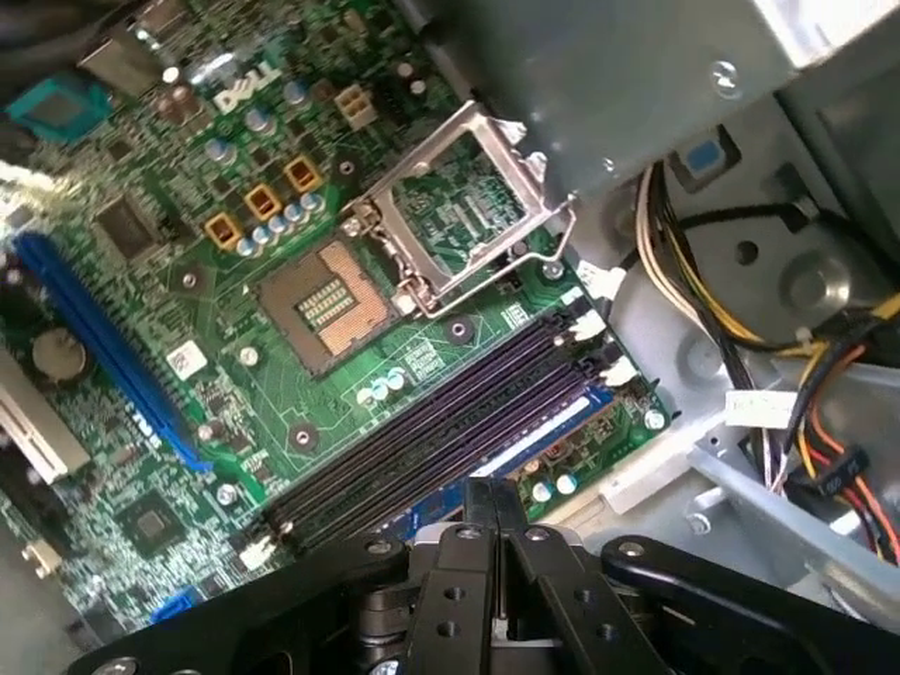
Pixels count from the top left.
1. More than 0.07m wide: is that true of the CPU socket @ column 331, row 296? (Y/N)
N
2. What's the range from the camera to the ram @ column 542, row 440? Report lengths in m. Leave out the unit.
0.192
3. camera to the CPU socket @ column 331, row 296 distance pls
Report lengths in m. Leave out the unit.
0.216
